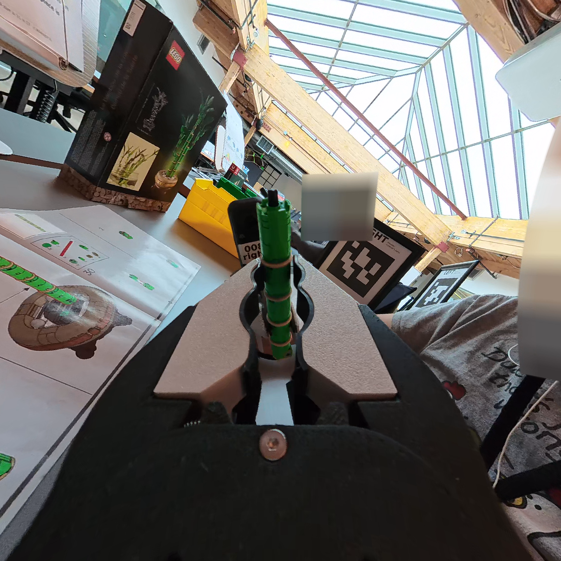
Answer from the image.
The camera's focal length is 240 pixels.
As for the open instruction booklet at pixel 76,273 and the green bamboo stalk at pixel 274,242, the farther away is the open instruction booklet.
Measured from the camera, the black set box at pixel 136,121 is 13.3 inches away.
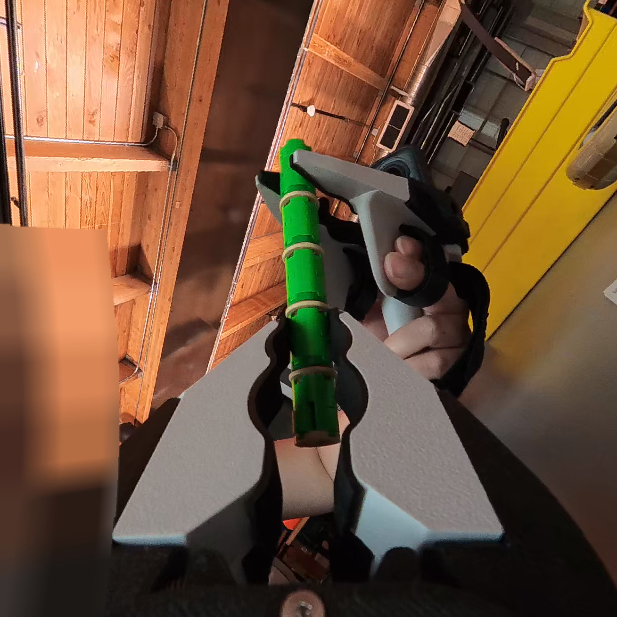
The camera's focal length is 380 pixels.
As for the stalk at pixel 303,290 and the spot at pixel 198,324, the farther away is the spot at pixel 198,324.
Measured from the camera, the spot at pixel 182,363 is 178.7 inches away.
